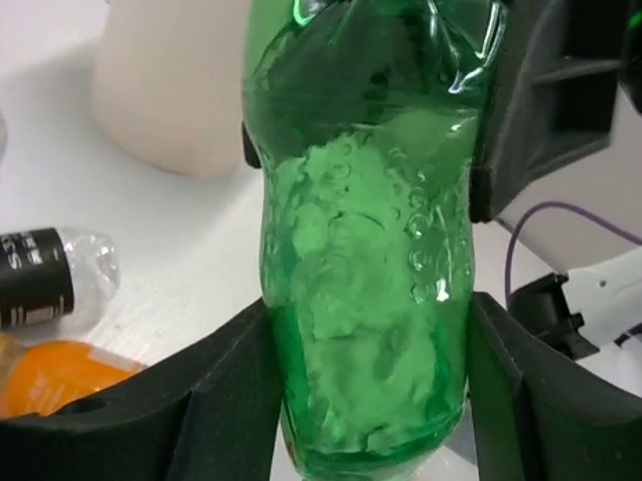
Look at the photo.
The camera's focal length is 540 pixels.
How far does the hand have to reach forward to get level with the bin @ (187, 32)? Roughly is fine. Reply in plain English.
Answer:
Looking down the gripper's axis, the fingertips are behind the bin @ (187, 32) by 0.30 m.
how far from the orange bottle @ (33, 375) are the gripper tips right now
Roughly is fine. Reply in plain English.
Answer:
The gap between the jaw tips and the orange bottle @ (33, 375) is about 0.27 m.
Measure how far the green bottle @ (365, 264) is from the gripper's fingertips. Roughly is fine. Reply in plain English.
Answer:
Distance from the claw tips to the green bottle @ (365, 264) is estimated at 0.04 m.
Which way should I jog the tool to line it up with the dark label @ (36, 278), left or right? Reply in plain English.
Answer:
To line up with the dark label @ (36, 278), the gripper must shift left.
